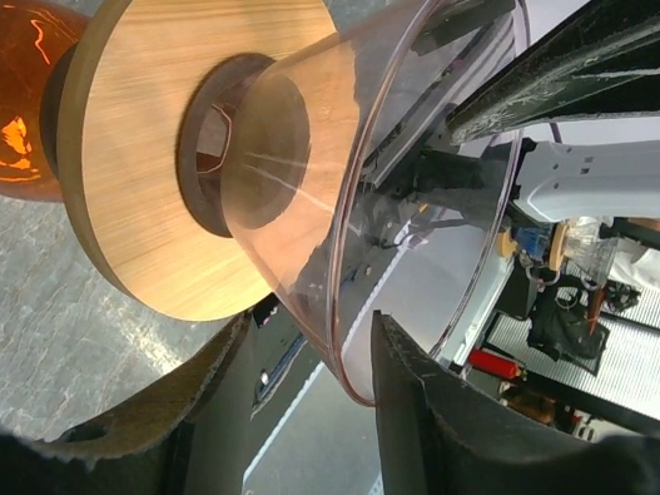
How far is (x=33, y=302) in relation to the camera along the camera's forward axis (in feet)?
0.921

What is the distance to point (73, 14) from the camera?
256 millimetres

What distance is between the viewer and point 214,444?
8.2 cm

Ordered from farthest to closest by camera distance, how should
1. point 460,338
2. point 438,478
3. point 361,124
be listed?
point 460,338 > point 361,124 > point 438,478

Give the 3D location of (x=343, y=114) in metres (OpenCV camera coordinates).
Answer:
(0.003, -0.026, 0.106)

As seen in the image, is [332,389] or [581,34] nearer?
[581,34]

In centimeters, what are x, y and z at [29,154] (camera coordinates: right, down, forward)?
(-14.3, -4.4, 25.2)

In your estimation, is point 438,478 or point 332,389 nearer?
point 438,478

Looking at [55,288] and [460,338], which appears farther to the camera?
[460,338]

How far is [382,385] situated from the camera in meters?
0.113

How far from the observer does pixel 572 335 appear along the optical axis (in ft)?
12.780

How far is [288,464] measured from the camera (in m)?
0.562

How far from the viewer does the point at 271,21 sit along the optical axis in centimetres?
17.1

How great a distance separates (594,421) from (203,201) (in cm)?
444.7

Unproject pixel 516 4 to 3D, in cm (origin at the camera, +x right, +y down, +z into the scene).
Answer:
(5.3, -6.9, 15.5)

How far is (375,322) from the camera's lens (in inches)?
5.19

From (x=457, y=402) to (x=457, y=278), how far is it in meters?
0.109

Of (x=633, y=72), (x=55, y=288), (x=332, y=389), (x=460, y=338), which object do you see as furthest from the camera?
(x=460, y=338)

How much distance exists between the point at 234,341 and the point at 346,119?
52 millimetres

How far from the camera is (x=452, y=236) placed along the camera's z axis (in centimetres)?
19.3

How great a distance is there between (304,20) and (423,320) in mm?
109

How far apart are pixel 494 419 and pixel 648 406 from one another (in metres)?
4.541

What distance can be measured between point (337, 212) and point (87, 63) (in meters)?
0.077
